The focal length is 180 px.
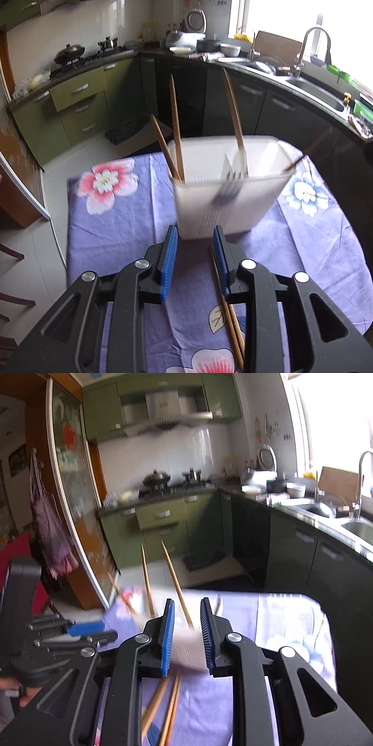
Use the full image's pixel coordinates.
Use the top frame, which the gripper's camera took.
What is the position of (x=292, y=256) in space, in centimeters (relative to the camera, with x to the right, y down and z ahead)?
(19.5, 12.9, 26.4)

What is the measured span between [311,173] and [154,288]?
484mm

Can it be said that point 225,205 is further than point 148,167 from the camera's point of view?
No

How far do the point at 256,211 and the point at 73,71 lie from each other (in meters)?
1.646

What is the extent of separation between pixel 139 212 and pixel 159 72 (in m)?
1.375

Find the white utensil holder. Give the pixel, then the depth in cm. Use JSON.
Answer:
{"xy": [226, 187], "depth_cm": 17.5}

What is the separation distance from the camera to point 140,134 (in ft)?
5.657

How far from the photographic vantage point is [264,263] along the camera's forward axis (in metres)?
0.261

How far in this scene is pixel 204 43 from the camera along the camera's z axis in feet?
3.255

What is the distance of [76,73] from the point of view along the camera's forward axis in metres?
1.039

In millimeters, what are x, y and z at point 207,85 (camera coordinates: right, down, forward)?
(124, -636, 984)

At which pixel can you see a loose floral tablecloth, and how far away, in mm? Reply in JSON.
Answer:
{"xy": [115, 229], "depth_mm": 304}

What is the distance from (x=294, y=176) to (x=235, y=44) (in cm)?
141.3

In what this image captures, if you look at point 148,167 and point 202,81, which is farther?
point 202,81

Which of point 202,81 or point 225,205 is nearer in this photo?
point 225,205

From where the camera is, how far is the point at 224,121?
1055 millimetres

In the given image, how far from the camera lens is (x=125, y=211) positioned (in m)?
0.329

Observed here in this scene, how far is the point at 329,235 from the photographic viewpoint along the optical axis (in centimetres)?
28.1

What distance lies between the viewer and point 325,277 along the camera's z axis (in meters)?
0.226
